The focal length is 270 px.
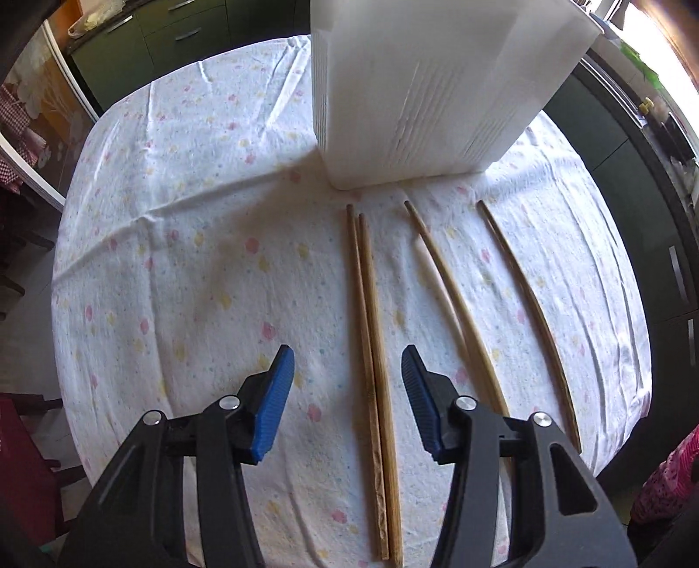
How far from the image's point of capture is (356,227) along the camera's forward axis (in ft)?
0.517

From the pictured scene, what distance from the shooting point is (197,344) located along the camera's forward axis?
5.21 inches

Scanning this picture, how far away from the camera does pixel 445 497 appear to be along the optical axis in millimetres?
119

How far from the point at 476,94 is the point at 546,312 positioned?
0.153m

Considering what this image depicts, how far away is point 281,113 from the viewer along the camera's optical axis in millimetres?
182

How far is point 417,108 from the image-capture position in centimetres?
10.3

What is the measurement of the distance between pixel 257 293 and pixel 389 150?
10.7cm

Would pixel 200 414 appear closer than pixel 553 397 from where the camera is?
Yes

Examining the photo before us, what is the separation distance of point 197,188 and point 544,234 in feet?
0.877

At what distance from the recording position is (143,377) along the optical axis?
0.403 ft

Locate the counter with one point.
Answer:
[620, 95]

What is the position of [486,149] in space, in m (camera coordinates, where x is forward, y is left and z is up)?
(0.148, -0.096, 0.093)

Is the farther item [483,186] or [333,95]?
[483,186]

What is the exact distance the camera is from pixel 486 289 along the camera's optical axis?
156mm

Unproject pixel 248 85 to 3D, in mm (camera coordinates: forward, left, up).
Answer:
(193, 95, 194)

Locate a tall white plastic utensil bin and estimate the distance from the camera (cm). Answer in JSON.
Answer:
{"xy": [419, 96], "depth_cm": 9.5}

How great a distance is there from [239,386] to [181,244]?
0.310ft

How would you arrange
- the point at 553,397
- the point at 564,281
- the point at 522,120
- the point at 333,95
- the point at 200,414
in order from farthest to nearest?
the point at 564,281
the point at 553,397
the point at 522,120
the point at 333,95
the point at 200,414

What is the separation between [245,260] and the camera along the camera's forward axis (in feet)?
0.483
